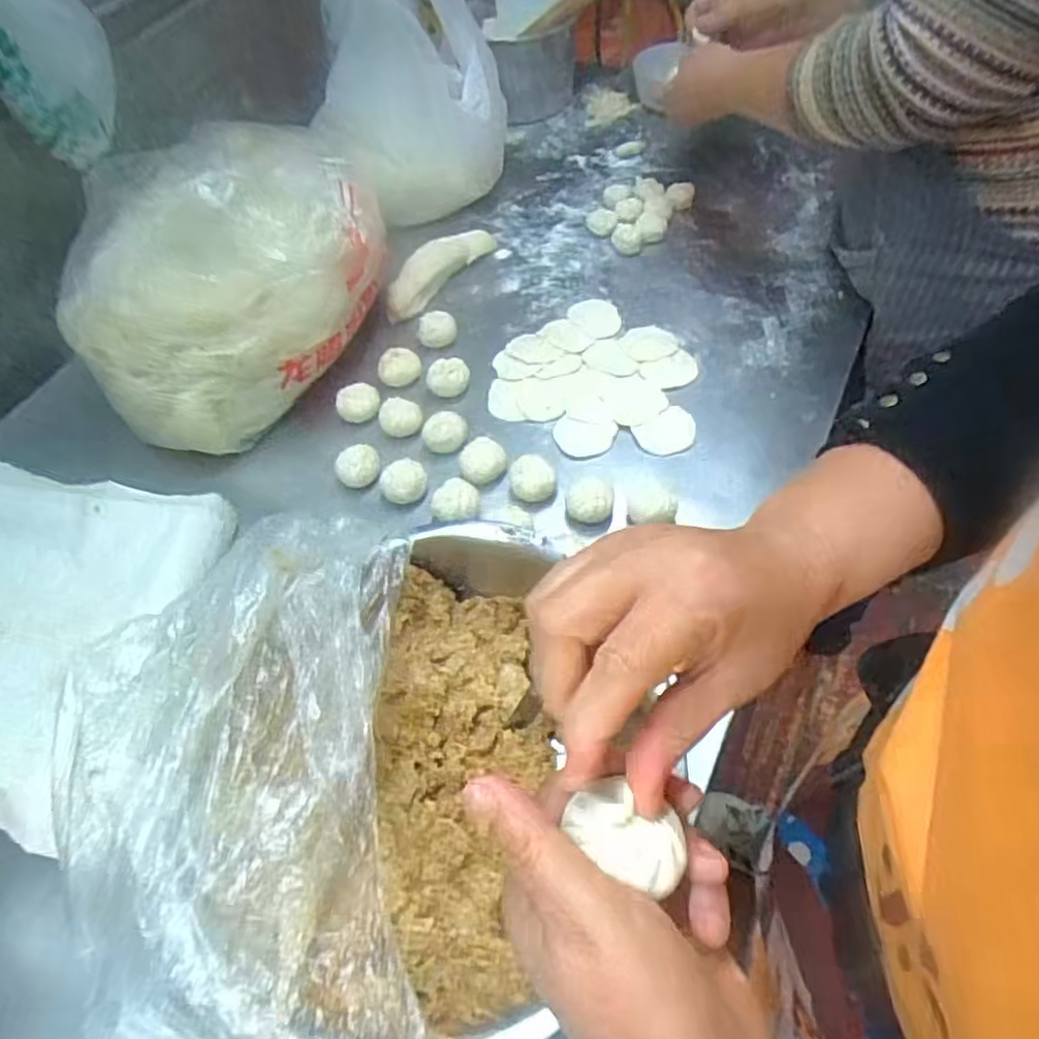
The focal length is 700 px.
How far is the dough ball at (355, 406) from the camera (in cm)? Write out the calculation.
Edge pixels: (334, 403), (381, 403)
True span ~ 4.7 cm
Apparent span = 381 - 334 = 47 px
Distance = focal length * true span / apparent span = 700 * 4.7 / 47 = 70.0 cm
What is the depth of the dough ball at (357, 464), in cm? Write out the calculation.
Edge pixels: (334, 466), (381, 466)
True span ~ 4.5 cm
Apparent span = 381 - 334 = 47 px
Distance = focal length * true span / apparent span = 700 * 4.5 / 47 = 67.0 cm
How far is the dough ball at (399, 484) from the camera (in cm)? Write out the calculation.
Edge pixels: (378, 481), (427, 481)
True span ~ 4.5 cm
Apparent span = 427 - 378 = 49 px
Distance = focal length * true span / apparent span = 700 * 4.5 / 49 = 64.3 cm
